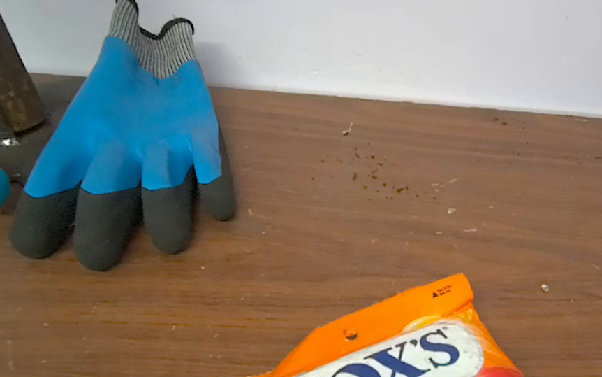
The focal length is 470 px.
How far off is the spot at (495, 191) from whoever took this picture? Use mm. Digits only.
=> 326
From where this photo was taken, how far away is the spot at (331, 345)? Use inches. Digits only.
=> 8.1
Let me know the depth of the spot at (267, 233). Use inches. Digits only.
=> 11.9
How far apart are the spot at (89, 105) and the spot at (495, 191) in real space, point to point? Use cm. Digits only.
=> 28.3
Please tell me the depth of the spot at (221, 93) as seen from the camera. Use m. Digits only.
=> 0.470
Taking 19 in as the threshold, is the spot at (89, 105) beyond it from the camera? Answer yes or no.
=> No.
